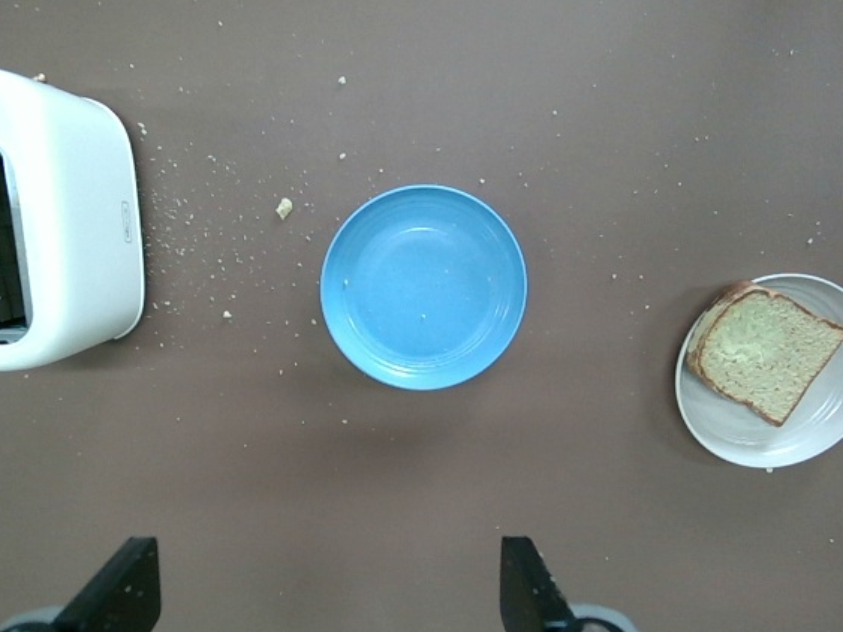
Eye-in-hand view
**remaining end effector advance to the white toaster near column 80, row 217?
1. 18 cm
2. 30 cm**
2

**remaining end effector advance to the blue plate near column 425, row 286?
1. 71 cm
2. 42 cm
3. 25 cm**
2

**Lateral offset direction of the blue plate near column 425, row 286 relative to the TCP: left or right?
1. right
2. left**
1

**how much do we shift the wrist sideways to center the fingers on the white toaster near column 80, row 217
1. left by 22 cm
2. right by 22 cm**
1

**camera view, up or down, to get the fingers pointed at the blue plate near column 425, row 286
1. up
2. down**
1

